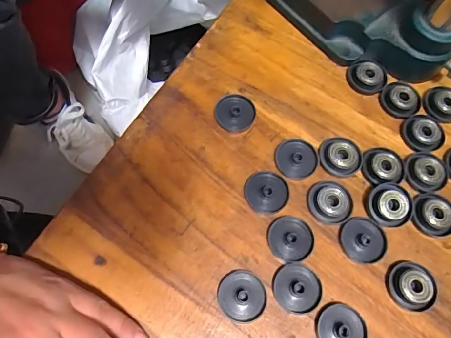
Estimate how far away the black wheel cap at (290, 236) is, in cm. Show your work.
Endpoints: (266, 238), (313, 238)
True size ~ 3.4 cm
Size in pixels = 313 - 266 = 47 px
Focal length ~ 370 px
Depth = focal length * true size / size in pixels = 370 * 3.4 / 47 = 26.8 cm
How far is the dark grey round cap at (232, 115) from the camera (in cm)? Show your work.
Endpoints: (214, 113), (256, 113)
True size ~ 3.4 cm
Size in pixels = 256 - 214 = 42 px
Depth = focal length * true size / size in pixels = 370 * 3.4 / 42 = 30.0 cm
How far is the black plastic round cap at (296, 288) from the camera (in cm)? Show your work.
Endpoints: (296, 262), (296, 313)
True size ~ 3.6 cm
Size in pixels = 313 - 262 = 51 px
Depth = focal length * true size / size in pixels = 370 * 3.6 / 51 = 26.1 cm
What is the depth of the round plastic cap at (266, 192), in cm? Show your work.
Endpoints: (243, 192), (288, 192)
True size ~ 3.4 cm
Size in pixels = 288 - 243 = 45 px
Depth = focal length * true size / size in pixels = 370 * 3.4 / 45 = 28.0 cm
